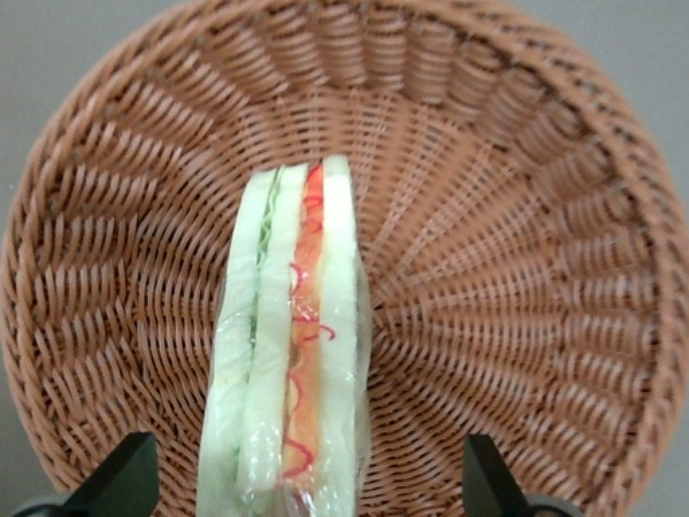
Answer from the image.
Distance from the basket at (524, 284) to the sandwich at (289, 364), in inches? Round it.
Best guess: 5in.
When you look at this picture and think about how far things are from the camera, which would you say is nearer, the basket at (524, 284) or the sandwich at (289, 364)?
It looks like the sandwich is nearer.
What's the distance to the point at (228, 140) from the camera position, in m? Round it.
Maybe 0.25m.
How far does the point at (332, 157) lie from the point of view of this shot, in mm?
I'd estimate 233mm.
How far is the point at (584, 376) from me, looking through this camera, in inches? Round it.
10in or so.
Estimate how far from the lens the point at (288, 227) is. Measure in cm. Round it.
The depth is 21cm.
